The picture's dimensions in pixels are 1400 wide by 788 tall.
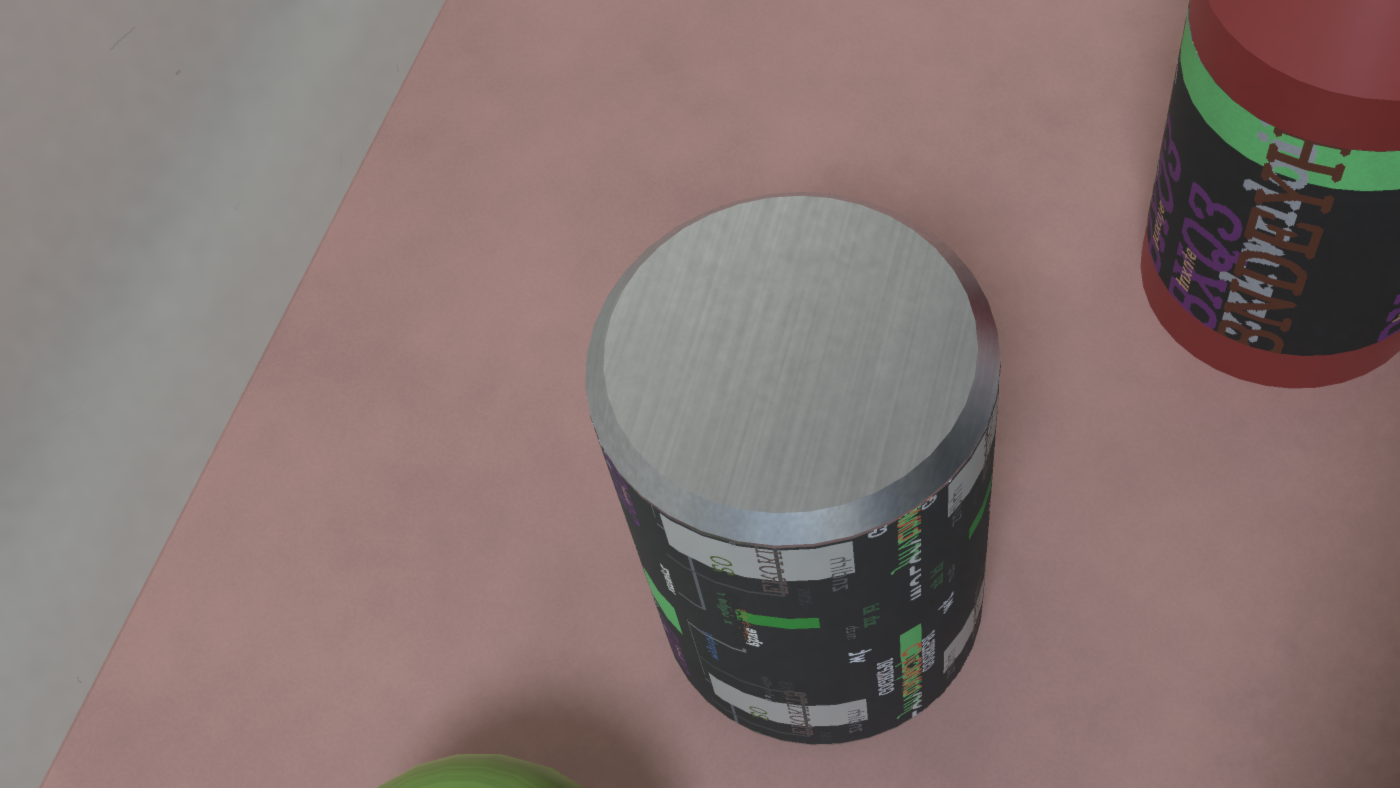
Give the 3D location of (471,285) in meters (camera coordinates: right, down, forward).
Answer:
(-0.061, -0.029, 0.441)

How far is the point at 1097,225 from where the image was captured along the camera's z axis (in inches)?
16.82

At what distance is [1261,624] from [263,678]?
231 millimetres

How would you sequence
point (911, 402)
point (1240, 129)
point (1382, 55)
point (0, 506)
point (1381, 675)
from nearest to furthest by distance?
1. point (911, 402)
2. point (1382, 55)
3. point (1240, 129)
4. point (1381, 675)
5. point (0, 506)

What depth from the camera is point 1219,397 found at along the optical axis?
398mm

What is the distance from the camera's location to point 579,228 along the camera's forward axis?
17.59 inches

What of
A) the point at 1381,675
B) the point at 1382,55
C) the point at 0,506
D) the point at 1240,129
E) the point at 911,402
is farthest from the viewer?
the point at 0,506

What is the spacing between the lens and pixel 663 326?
29.4 cm

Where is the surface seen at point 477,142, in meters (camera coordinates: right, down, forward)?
(-0.063, -0.072, 0.467)

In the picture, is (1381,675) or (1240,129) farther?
(1381,675)

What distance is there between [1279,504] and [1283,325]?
42mm

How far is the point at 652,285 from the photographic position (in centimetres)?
29.9

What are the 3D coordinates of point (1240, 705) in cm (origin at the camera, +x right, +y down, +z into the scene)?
(11.8, 6.8, 35.8)

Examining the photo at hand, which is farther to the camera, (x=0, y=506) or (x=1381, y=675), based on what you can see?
(x=0, y=506)

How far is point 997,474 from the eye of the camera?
394 millimetres

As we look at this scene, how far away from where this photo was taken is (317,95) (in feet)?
1.758

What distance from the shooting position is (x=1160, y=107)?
44.5cm

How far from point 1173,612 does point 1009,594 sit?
37 millimetres

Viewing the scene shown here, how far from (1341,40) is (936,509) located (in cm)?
11.9

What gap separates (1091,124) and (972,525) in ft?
0.583

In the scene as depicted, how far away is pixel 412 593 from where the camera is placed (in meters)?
0.396

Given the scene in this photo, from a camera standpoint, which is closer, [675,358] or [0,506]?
[675,358]

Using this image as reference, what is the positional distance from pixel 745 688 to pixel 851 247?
9.9 cm
